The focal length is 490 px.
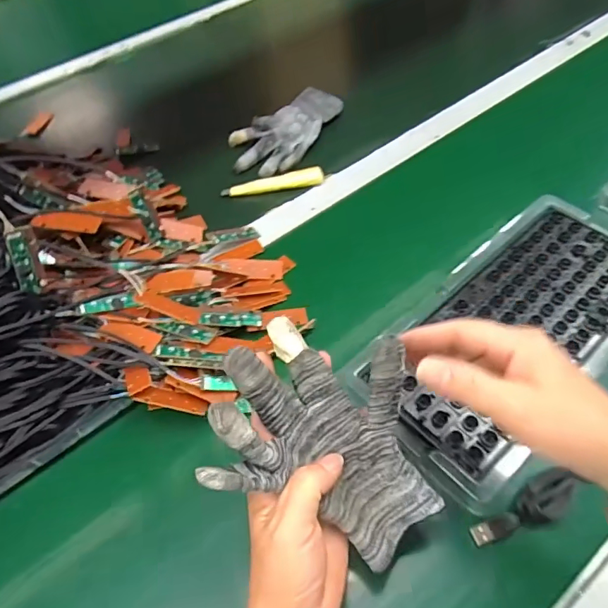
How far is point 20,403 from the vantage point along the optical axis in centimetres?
40.5

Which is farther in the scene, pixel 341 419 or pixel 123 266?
pixel 123 266

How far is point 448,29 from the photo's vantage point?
5.111 feet

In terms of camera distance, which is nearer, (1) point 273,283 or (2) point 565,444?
(2) point 565,444

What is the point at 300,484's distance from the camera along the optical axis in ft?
0.91

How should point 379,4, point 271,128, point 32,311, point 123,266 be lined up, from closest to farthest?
point 32,311
point 123,266
point 271,128
point 379,4

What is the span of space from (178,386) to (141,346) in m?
0.05

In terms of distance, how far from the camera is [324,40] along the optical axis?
5.670 ft

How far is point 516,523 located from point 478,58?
1.65 m

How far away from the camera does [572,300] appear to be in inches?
18.20

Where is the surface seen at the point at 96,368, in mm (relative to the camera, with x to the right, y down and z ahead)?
(-176, 55, 414)

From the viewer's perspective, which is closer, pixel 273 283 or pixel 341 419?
pixel 341 419

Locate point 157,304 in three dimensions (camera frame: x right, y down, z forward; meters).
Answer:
(-0.133, 0.000, 0.441)

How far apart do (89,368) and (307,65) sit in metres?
1.68

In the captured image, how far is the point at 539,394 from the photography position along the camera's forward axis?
0.26m

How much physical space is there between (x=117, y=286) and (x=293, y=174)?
0.25 meters

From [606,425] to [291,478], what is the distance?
171mm

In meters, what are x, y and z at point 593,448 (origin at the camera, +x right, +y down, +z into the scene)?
(0.148, 0.074, 0.249)

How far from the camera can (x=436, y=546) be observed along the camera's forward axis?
38.6cm

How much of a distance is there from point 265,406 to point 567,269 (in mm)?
358

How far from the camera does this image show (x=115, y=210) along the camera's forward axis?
477mm

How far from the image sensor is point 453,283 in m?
0.48

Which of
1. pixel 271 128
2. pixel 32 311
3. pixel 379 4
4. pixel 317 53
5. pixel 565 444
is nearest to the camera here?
pixel 565 444
